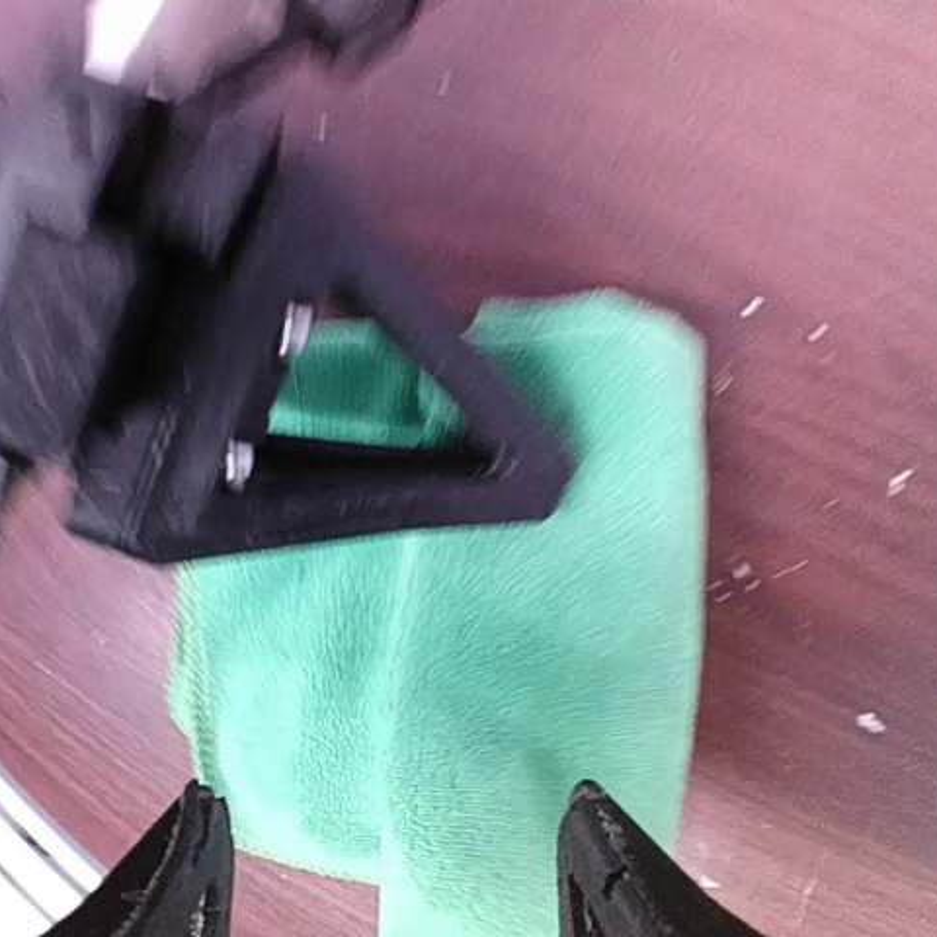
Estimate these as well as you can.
[request] Determine whether the green towel located at (442, 668) is within 4in of the end-effector fingertips. Return a boolean.
[reply] True
